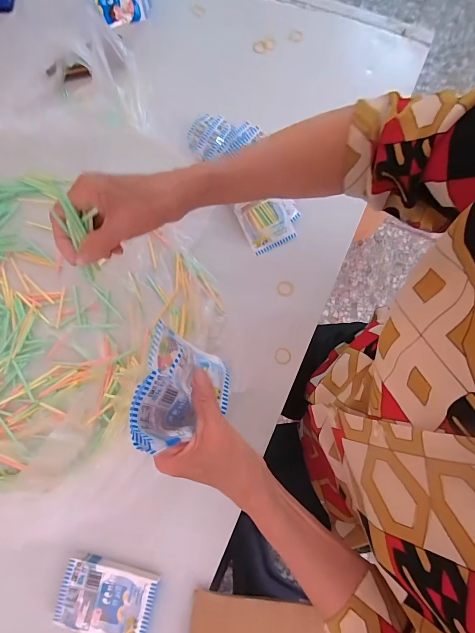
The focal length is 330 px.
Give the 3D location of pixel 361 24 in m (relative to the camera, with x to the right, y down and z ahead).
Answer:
(0.210, -0.488, 0.630)

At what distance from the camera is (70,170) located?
1.669 ft

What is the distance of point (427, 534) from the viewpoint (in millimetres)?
208

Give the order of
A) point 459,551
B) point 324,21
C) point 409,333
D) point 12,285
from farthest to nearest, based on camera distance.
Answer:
point 324,21 > point 12,285 > point 409,333 > point 459,551

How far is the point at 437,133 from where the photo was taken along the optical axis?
271 millimetres

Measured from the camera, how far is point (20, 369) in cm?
42.4

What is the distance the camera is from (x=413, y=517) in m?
0.22

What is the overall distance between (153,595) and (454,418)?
363 millimetres

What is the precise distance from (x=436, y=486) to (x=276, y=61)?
79.7cm

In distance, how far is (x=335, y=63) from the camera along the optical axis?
0.71m

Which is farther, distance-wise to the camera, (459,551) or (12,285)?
(12,285)

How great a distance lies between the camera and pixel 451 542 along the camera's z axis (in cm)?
19.5

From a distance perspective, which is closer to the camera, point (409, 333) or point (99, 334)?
point (409, 333)

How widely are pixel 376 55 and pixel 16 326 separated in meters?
0.78

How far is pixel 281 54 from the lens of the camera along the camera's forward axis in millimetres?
708

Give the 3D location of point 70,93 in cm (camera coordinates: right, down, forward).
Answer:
(-26.7, -34.7, 57.5)

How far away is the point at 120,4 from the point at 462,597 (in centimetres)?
82.9

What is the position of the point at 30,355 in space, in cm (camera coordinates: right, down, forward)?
(-26.8, 5.5, 42.7)

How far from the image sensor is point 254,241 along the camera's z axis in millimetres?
488

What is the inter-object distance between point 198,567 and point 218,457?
0.20m

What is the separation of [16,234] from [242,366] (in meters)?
0.37

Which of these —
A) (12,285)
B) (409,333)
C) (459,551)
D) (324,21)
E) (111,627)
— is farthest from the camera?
(324,21)

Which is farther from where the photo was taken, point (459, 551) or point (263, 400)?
point (263, 400)
